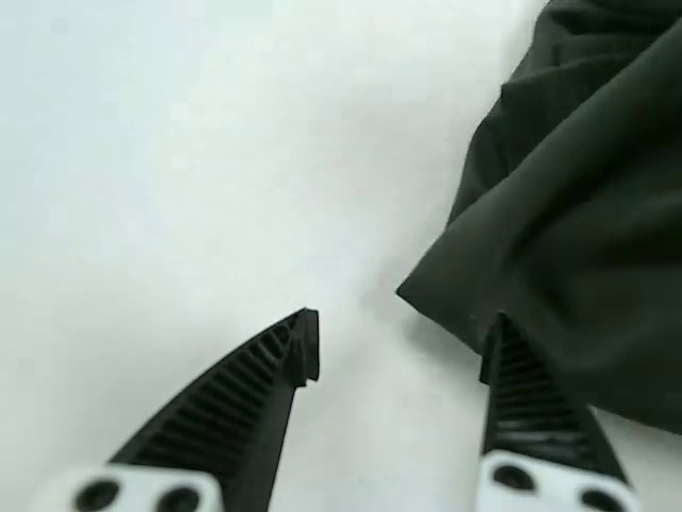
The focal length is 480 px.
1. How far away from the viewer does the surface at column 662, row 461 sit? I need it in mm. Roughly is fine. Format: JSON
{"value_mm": 170}
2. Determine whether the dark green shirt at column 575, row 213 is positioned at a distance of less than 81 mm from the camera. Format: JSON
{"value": false}
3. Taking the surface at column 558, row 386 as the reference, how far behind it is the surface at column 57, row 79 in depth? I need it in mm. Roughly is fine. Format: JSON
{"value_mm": 130}
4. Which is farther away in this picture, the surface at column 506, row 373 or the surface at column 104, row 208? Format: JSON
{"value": "surface at column 104, row 208"}
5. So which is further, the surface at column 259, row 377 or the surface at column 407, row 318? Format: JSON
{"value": "surface at column 407, row 318"}
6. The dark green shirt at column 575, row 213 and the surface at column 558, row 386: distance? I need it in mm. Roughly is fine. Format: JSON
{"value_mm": 84}
